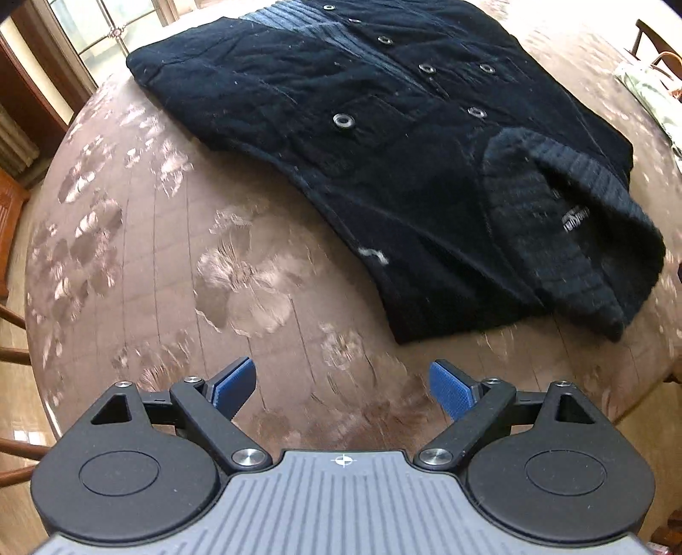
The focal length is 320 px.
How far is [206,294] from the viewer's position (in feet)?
0.659

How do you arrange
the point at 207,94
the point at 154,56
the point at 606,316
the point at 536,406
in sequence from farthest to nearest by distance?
the point at 154,56
the point at 207,94
the point at 606,316
the point at 536,406

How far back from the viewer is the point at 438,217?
19.1 cm

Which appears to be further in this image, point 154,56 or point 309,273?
point 154,56

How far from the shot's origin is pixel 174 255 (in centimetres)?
21.3

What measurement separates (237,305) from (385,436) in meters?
0.121

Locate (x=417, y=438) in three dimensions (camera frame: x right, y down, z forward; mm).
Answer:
(42, 86, 164)

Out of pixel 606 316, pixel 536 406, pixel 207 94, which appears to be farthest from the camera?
pixel 207 94

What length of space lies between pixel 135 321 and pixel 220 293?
73 mm

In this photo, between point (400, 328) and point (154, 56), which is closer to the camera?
point (400, 328)

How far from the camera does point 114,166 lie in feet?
0.843

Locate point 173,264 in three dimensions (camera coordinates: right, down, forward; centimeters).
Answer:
(-12.4, -1.7, 21.0)

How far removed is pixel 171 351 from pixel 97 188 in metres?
0.213

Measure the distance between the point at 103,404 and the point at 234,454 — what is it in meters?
0.047

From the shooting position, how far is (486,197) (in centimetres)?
19.3

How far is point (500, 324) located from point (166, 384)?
0.219m

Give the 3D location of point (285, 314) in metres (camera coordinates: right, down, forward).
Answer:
(-0.035, 0.016, 0.194)

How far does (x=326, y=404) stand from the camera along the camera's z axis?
17.4cm

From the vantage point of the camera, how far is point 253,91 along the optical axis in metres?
0.242

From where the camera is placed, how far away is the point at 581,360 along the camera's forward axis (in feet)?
0.563

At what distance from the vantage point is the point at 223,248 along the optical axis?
8.35 inches

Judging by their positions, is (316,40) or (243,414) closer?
(243,414)

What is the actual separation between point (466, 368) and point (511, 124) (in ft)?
0.699
